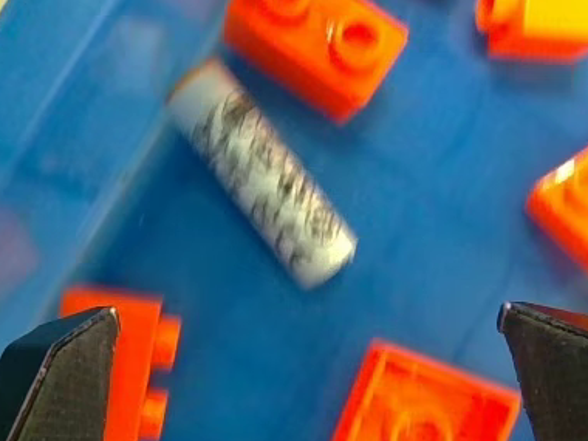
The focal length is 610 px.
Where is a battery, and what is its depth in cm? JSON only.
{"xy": [262, 172], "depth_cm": 12.2}
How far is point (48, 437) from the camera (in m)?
0.071
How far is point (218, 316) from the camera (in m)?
0.130
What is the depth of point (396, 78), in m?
0.132
